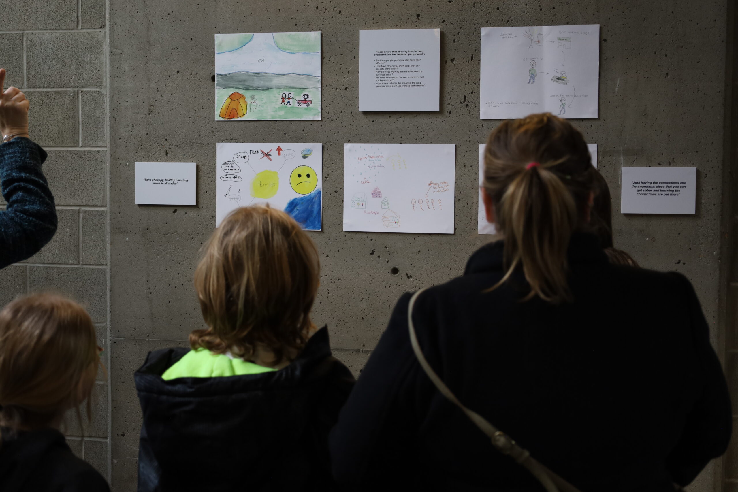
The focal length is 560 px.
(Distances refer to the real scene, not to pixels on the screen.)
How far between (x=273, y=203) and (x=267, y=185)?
88mm

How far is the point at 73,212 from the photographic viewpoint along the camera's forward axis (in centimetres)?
269

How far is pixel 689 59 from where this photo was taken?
229cm

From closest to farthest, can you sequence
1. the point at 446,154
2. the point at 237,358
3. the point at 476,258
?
the point at 476,258 < the point at 237,358 < the point at 446,154

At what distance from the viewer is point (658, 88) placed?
7.55 ft

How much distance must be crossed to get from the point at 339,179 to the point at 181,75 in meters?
0.89

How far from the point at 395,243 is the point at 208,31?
4.21 ft

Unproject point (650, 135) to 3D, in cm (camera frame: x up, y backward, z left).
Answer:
(46, -231, -116)

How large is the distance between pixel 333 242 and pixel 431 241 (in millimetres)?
437

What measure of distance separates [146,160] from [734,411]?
287cm

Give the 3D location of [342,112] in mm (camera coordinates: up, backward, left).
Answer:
(591, -2465, 115)

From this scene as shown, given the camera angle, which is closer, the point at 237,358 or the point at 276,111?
the point at 237,358

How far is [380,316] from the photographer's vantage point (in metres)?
2.50

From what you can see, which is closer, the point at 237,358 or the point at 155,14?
the point at 237,358

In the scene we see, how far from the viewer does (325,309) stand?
99.6 inches

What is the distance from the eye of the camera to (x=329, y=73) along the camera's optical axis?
247 cm

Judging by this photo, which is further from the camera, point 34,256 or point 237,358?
point 34,256

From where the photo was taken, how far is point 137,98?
2.60 metres

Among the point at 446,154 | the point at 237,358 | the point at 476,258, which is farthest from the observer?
the point at 446,154

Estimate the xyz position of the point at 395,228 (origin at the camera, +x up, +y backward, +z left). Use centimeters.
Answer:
(8, -246, -12)

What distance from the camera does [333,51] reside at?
2465mm

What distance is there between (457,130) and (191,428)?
1719 mm

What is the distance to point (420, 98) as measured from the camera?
2.42m
